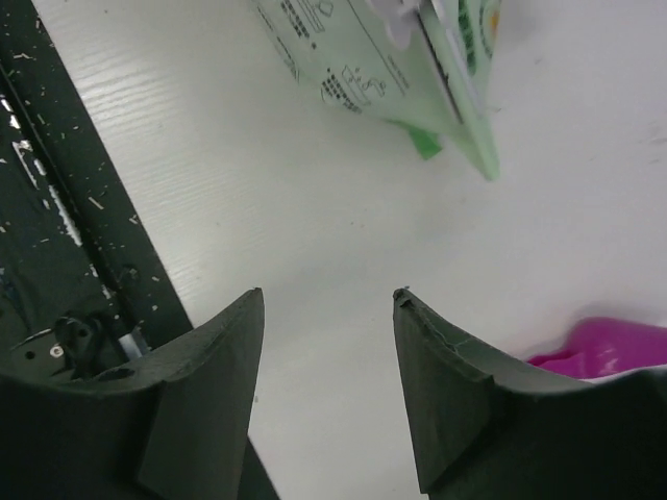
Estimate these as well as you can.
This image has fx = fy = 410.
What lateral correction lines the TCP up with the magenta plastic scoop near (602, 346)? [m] 0.240 meters to the right.
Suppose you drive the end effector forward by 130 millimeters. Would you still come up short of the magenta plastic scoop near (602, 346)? Nope.
